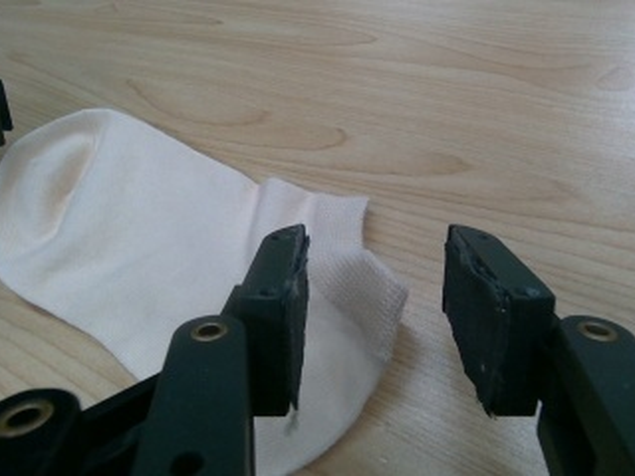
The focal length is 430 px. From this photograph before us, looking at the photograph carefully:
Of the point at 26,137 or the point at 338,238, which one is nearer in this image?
the point at 338,238

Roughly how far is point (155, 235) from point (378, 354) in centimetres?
9.7

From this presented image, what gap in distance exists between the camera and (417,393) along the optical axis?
11.5 centimetres

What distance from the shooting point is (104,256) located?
16.9 centimetres

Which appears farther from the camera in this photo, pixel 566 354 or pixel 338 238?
pixel 338 238

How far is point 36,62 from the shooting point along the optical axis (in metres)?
0.279

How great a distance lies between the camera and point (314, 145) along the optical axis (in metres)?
0.176

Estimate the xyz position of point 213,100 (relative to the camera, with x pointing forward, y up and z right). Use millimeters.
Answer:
(211, 67, -50)

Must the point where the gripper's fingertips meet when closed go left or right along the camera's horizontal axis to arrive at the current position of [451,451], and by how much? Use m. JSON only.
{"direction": "right", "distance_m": 0.018}

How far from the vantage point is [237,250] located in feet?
0.501

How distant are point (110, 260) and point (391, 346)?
112 millimetres

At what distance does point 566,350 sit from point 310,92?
163 mm

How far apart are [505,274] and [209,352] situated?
48 mm

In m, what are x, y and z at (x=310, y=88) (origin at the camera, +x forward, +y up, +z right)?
(0.196, 0.068, -0.003)

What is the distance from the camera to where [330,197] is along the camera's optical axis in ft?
0.512

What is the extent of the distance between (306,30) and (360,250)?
0.490 ft

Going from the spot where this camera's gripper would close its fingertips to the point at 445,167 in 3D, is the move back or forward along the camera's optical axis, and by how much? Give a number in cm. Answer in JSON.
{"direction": "forward", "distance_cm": 4.1}

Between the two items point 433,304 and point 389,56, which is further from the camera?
point 389,56

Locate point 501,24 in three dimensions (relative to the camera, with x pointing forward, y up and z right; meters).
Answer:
(0.185, 0.094, 0.081)

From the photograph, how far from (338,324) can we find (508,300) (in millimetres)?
62

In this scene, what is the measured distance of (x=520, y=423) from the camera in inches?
4.11

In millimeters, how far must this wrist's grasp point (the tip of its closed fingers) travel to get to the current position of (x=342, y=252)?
16

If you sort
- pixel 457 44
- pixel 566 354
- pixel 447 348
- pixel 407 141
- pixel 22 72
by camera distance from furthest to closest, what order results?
pixel 22 72 > pixel 457 44 > pixel 407 141 > pixel 447 348 > pixel 566 354

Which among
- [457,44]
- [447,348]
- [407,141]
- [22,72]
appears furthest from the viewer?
[22,72]

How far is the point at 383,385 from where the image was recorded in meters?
0.118

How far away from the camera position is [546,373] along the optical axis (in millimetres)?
63

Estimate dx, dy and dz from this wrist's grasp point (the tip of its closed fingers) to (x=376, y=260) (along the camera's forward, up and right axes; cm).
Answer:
(0.5, 0.2, 0.1)
